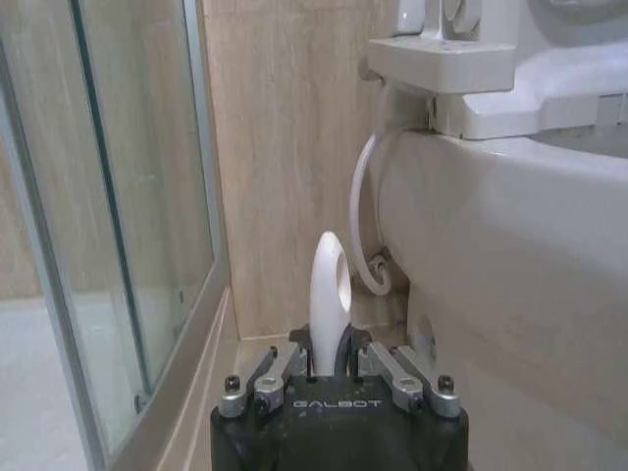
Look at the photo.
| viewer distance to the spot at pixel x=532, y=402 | 40 cm |
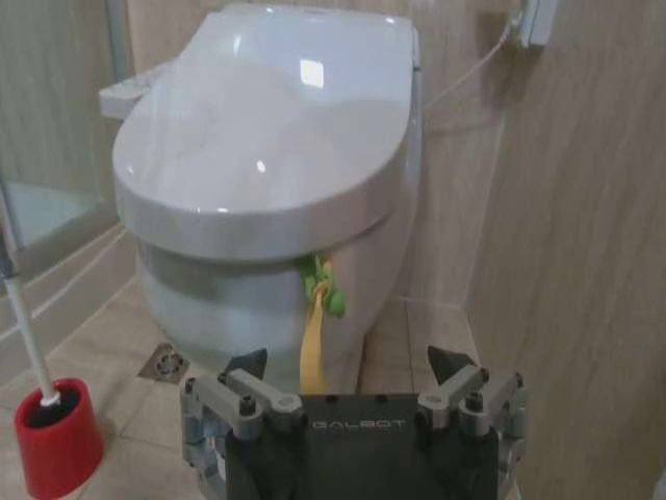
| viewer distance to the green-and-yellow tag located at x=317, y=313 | 30 cm |
